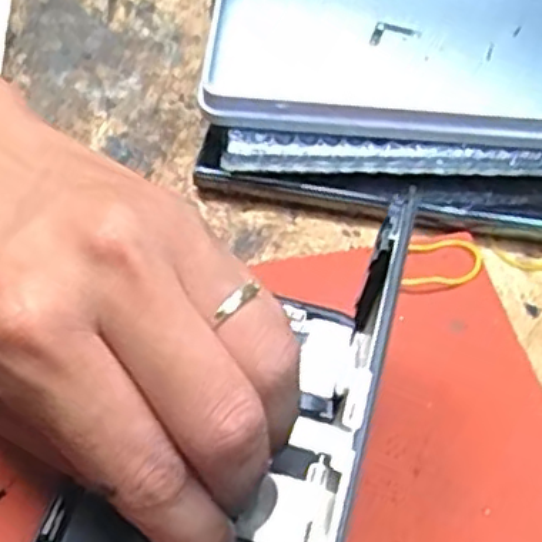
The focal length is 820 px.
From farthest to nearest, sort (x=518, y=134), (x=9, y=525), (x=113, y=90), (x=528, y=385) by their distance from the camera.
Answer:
(x=113, y=90) → (x=518, y=134) → (x=528, y=385) → (x=9, y=525)

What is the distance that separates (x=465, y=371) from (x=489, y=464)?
31 millimetres

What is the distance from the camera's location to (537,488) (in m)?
0.247

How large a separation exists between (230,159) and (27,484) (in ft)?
0.440

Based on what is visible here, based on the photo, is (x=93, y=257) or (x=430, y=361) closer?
(x=93, y=257)

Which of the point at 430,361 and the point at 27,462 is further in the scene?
the point at 430,361

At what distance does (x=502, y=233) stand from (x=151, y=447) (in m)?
0.170

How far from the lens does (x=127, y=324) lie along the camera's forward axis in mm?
188

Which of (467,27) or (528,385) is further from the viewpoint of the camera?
(467,27)

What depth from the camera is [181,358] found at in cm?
18.8

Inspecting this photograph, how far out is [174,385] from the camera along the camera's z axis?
0.619 ft

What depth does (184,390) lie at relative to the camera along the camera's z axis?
188 mm

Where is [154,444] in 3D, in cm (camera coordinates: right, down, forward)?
(-2.7, 4.0, 19.2)

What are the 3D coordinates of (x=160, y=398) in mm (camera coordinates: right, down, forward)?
(-25, 29, 190)

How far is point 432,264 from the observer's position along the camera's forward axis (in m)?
0.294

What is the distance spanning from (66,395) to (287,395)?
56mm

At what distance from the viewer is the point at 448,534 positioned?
0.239 meters

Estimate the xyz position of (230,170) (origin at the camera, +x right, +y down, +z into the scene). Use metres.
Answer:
(-0.015, -0.038, 0.309)

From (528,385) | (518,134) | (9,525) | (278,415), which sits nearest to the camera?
(278,415)

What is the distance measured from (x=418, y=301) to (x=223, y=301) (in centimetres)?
10.1

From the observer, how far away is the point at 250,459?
7.75 inches

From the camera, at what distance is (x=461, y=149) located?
0.992 ft

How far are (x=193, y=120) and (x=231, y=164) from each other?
4.7cm
